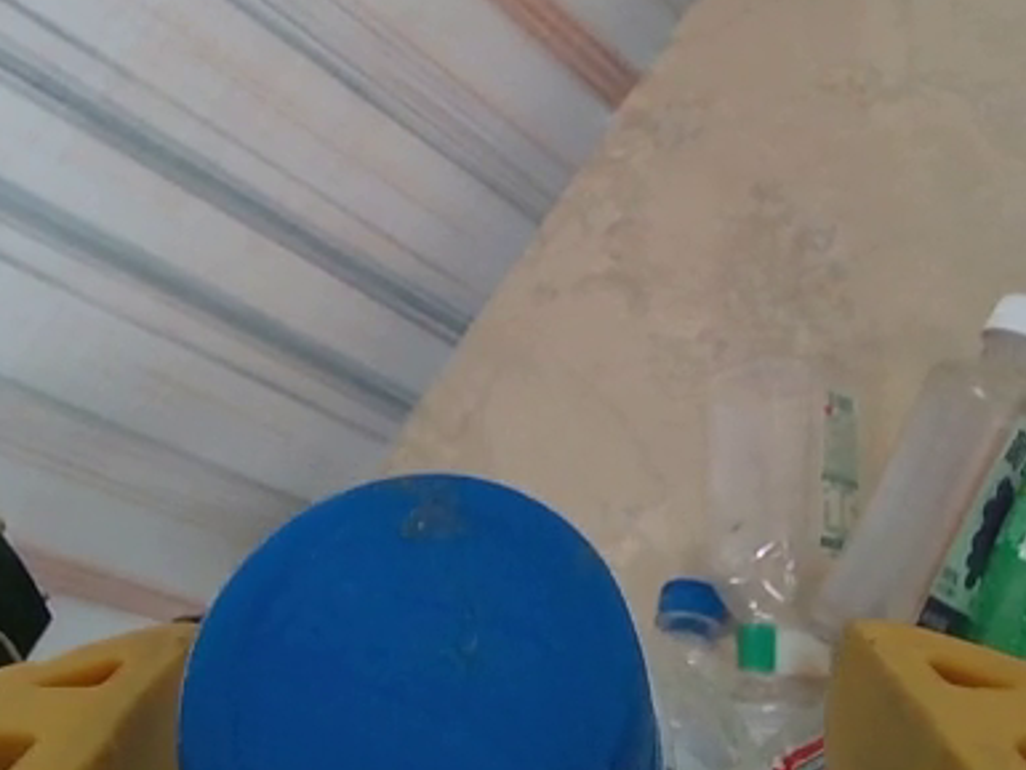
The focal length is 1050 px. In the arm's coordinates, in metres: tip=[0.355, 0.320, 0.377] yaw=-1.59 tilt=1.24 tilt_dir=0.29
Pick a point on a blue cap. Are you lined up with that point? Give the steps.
Blue cap: pixel (414, 702)
Spot straight below the gripper: (526, 670)
Gap right in the picture ≈ 0.004 m
Gap up in the picture ≈ -0.007 m
Picture right, in the arm's axes = (cos(yaw), sin(yaw)) = (cos(-1.59), sin(-1.59)) = (-0.019, -1.000)
Picture up, in the arm's axes = (-sin(yaw), cos(yaw)) = (1.000, -0.019)
Move = gap right × picture right + gap up × picture up = 0.004 × (-0.019, -1.000) + (-0.007) × (1.000, -0.019) = (-0.007, -0.004) m
New position = tip + move = (0.355, 0.320) + (-0.007, -0.004) = (0.348, 0.316) m
Distance to move = √((-0.007)² + (-0.004)²) = 0.008 m
Lined up (within 0.02 m)? 0.008 < 0.02, so yes
